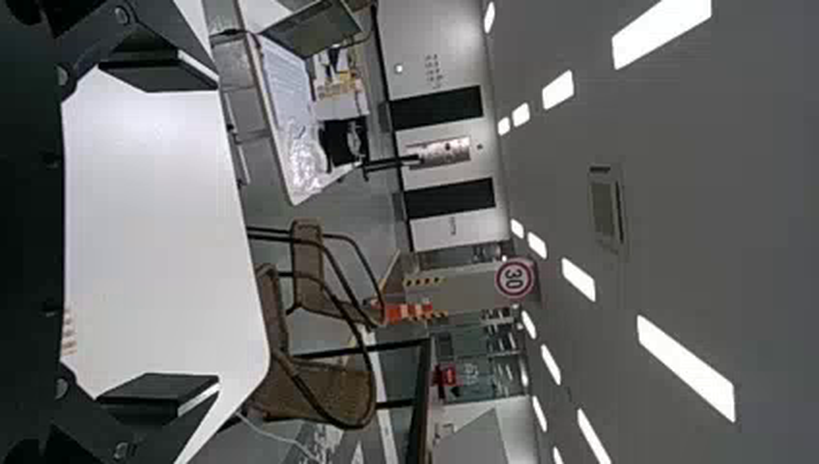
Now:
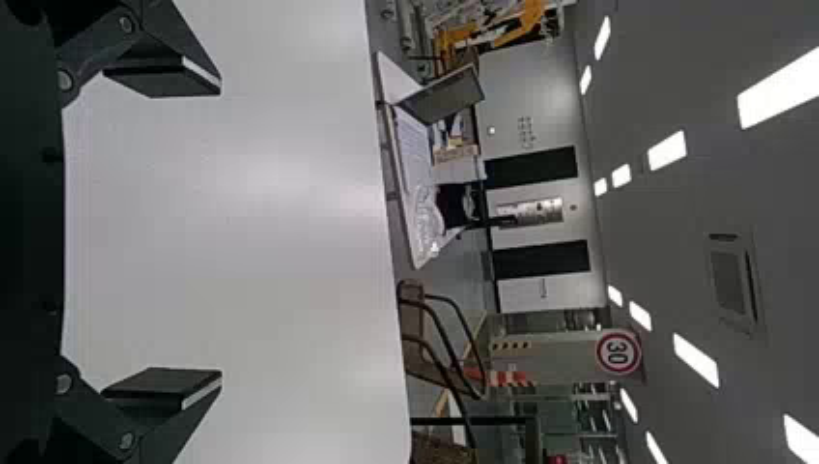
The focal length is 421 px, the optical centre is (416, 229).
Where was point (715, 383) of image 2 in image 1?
[592, 297]
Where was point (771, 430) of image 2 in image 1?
[628, 329]
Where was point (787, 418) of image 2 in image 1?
[639, 318]
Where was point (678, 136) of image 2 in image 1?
[567, 75]
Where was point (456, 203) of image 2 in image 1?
[341, 141]
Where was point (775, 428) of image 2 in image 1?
[631, 327]
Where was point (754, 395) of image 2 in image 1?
[619, 303]
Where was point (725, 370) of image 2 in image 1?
[600, 285]
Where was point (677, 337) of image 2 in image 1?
[565, 261]
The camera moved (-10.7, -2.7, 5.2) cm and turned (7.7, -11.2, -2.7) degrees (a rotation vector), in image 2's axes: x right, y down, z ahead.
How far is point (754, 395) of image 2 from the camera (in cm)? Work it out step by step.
Match in image 1: (619, 303)
Lens distortion: small
Corrected for the turn = (619, 303) rotated by (-7.7, 11.2, 2.7) degrees = (737, 391)
Parallax in x = 737 − 754 = -17 px
Pixels from centre = 737 − 416 = 321 px
Depth = (focal length × move right − pixels from centre × move ahead) ÷ parallax = (421 × (-10.7) − 321 × 5.2) ÷ (-17) = (-4504.7 − 1669.2) ÷ (-17) = -6173.9 ÷ (-17) = 363.2 cm
